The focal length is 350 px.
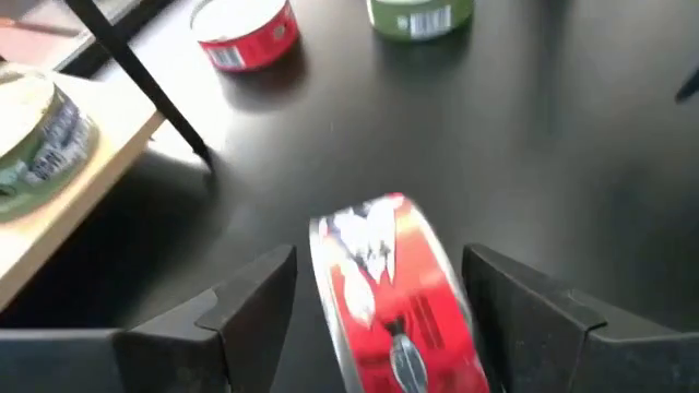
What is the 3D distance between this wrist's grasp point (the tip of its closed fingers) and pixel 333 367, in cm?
7.6

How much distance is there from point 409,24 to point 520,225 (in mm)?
164

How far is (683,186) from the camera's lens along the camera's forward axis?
0.550 feet

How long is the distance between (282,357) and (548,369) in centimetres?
12.6

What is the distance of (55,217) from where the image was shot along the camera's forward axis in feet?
0.598

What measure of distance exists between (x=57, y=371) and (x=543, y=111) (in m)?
0.234

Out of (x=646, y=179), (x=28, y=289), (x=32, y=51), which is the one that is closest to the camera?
(x=646, y=179)

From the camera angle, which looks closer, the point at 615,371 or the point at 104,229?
the point at 615,371

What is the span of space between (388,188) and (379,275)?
0.380 ft

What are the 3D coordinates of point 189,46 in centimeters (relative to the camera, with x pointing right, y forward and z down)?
(-15.4, 33.3, -14.6)

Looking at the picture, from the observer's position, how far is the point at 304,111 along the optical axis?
9.85 inches

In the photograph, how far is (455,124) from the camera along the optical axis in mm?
216

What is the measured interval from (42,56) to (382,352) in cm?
45.5

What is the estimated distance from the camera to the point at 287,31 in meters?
0.286

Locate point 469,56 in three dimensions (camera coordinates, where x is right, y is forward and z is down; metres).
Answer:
(0.082, 0.246, -0.101)

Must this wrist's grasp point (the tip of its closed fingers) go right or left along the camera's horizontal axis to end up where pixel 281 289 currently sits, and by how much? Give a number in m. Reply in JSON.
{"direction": "left", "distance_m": 0.028}

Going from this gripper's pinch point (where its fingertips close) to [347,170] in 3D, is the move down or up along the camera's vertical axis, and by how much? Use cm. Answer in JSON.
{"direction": "up", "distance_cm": 3.7}

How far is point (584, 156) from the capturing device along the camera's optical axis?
0.186 meters

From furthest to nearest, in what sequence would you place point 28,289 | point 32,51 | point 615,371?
point 32,51, point 28,289, point 615,371

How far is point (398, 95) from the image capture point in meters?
0.239

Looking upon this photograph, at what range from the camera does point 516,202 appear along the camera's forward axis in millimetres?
181

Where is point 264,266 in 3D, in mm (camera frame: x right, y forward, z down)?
(-21, 85, 16)

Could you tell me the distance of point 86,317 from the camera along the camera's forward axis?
19.7 cm

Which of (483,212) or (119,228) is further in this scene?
(119,228)

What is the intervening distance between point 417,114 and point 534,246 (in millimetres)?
107

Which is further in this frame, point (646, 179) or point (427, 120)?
point (427, 120)

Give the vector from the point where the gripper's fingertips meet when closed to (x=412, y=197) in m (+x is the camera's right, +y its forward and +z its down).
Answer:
(0.023, 0.086, -0.021)
